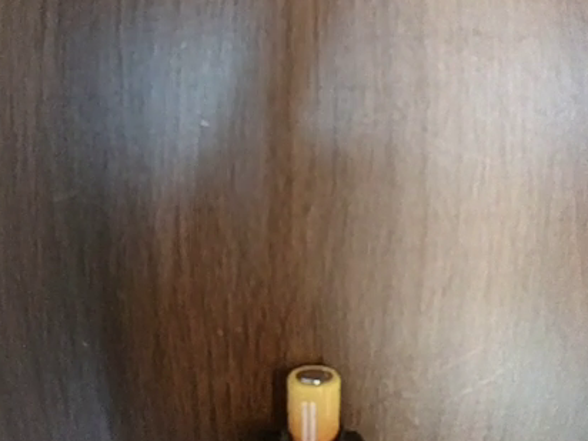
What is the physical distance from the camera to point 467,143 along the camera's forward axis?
92 mm

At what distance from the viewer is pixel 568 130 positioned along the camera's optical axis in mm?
92

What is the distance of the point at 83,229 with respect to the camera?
9.3 centimetres

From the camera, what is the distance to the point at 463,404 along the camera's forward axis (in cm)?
9.8

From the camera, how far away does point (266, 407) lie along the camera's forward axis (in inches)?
3.85

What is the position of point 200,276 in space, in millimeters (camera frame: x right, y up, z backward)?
(-19, -11, -95)

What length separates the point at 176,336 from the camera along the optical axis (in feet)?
0.315

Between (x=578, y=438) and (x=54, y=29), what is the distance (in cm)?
15.8

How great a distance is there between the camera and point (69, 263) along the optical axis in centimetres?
9.4

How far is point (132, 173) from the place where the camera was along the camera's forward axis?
9.2 cm

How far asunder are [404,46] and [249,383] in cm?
7.6

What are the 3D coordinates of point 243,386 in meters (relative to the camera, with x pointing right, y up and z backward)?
(-0.011, -0.035, -0.097)

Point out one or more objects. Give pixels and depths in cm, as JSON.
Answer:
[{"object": "orange battery", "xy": [313, 407], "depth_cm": 8.7}]

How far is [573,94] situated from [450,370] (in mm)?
66

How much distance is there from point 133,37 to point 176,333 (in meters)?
0.061
